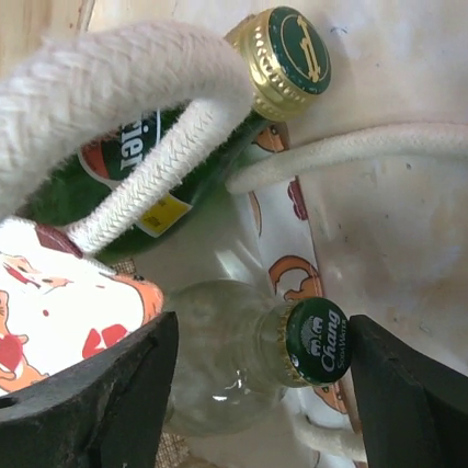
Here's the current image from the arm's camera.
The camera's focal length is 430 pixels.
fingertips to the green bottle seen at <283, 49> along approach axis ... 3.6 cm
depth reading for the beverage seen at <249, 345> ... 14.9 cm
the beverage seen at <249, 345> lateral offset ... Left 0.5 cm
